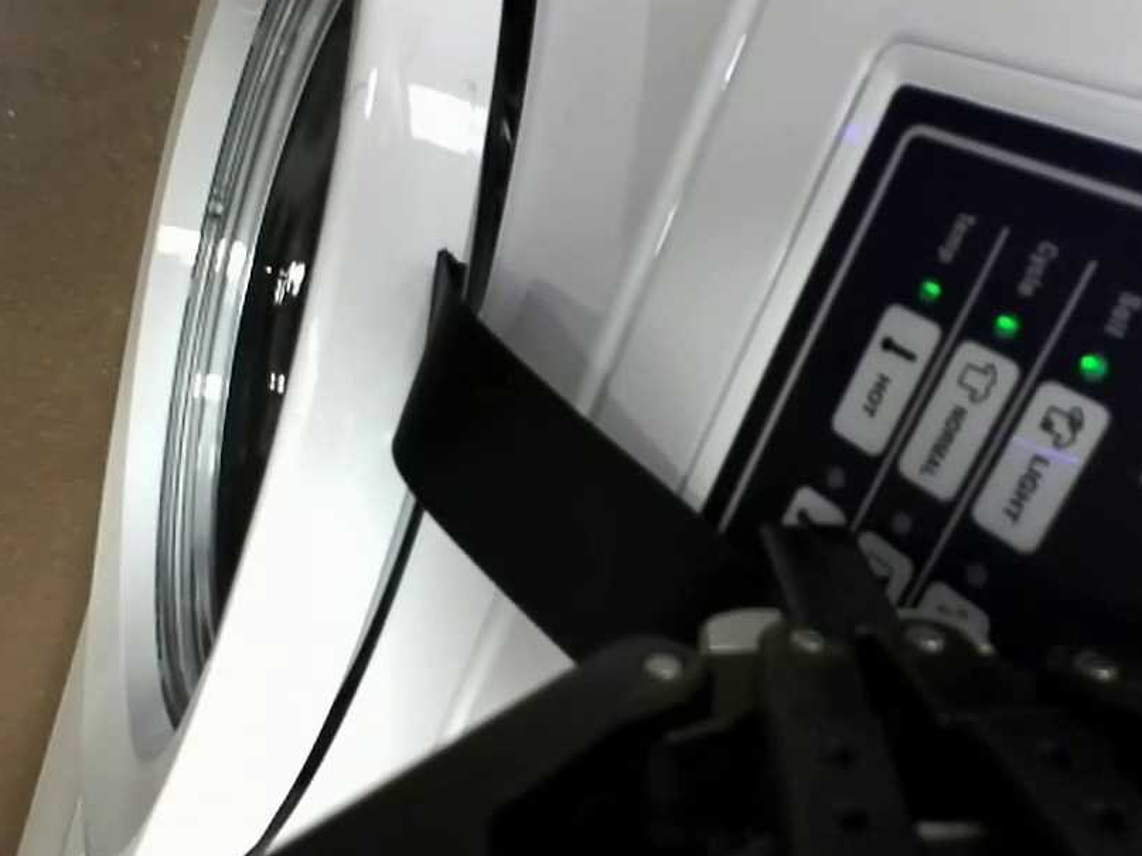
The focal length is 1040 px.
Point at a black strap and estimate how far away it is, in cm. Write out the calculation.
Pixel: (583, 536)
Endpoints: (470, 557), (599, 430)
Size in the image = sqrt((599 - 470)^2 + (557 - 430)^2) = 181 px
Actual size: about 3.9 cm
Distance = focal length * actual size / size in the image = 1040 * 3.9 / 181 = 22.4 cm
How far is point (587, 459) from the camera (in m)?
0.21
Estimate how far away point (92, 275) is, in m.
0.96
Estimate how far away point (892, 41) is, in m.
0.18
